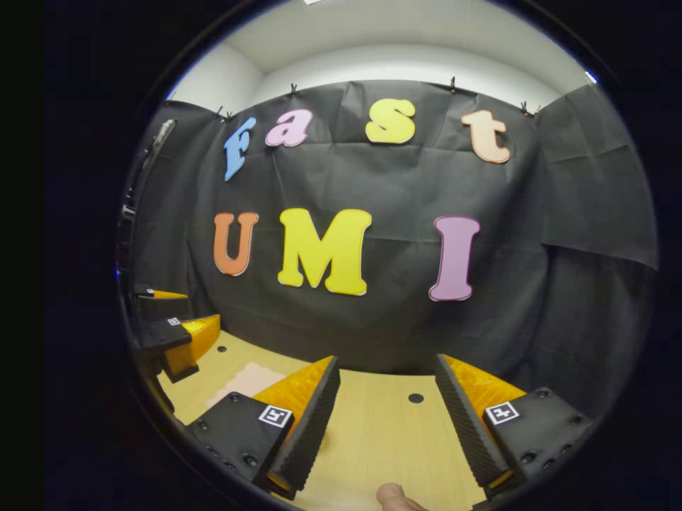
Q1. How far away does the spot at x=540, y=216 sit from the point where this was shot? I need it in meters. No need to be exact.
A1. I'd estimate 0.63 meters.

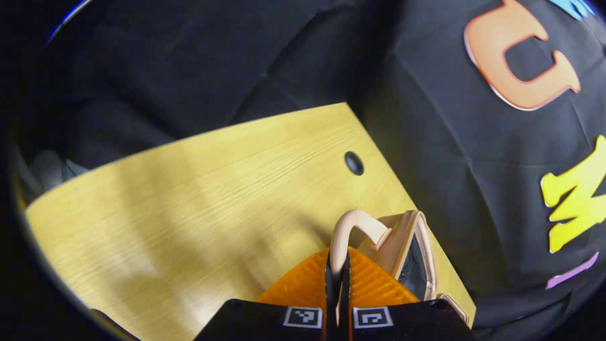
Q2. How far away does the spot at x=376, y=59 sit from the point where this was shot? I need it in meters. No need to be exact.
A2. I'd estimate 0.40 meters.

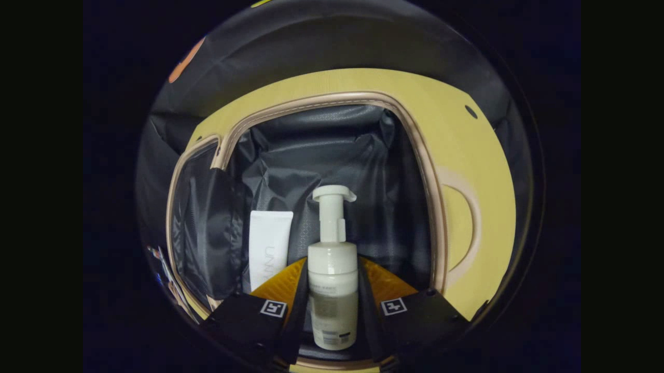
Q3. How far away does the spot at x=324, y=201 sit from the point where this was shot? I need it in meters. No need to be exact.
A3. I'd estimate 0.13 meters.

